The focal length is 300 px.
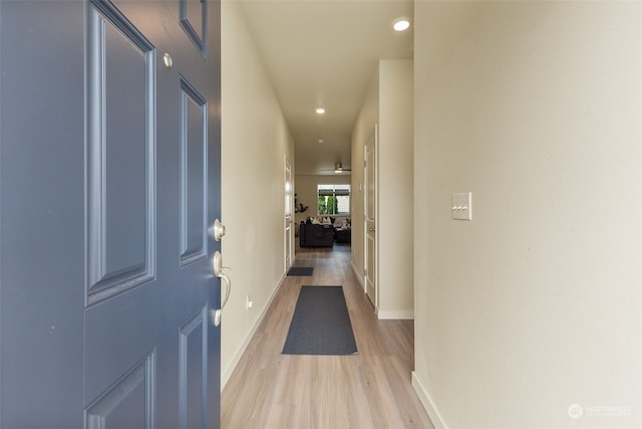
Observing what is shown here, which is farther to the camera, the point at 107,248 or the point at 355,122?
the point at 355,122

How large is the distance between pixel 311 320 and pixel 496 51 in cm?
263

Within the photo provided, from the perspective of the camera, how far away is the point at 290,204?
20.0 ft

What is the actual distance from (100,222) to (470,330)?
1.27 m

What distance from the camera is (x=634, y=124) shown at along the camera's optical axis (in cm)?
61

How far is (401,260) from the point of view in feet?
10.2

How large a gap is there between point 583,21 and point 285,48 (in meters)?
2.61

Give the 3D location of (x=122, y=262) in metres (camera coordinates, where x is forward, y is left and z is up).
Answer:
(0.56, 0.37, -0.09)

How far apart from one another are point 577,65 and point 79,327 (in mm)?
1151

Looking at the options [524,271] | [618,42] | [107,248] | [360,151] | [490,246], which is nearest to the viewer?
[107,248]

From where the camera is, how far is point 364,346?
97.1 inches

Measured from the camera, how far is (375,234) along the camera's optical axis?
3.37 metres

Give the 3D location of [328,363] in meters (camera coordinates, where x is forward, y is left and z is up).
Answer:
(2.17, -0.05, -1.06)

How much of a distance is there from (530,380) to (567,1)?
3.39 feet

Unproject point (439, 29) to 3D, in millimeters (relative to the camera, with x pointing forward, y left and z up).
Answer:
(1517, -592, 920)

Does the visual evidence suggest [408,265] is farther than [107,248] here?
Yes

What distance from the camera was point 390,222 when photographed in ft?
10.2

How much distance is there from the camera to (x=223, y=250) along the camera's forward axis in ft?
6.01

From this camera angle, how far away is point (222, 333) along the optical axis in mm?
1855

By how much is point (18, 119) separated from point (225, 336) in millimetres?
1788

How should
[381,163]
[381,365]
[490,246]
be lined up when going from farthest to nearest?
[381,163] → [381,365] → [490,246]

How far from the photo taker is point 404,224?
312cm

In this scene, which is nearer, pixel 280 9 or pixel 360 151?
pixel 280 9
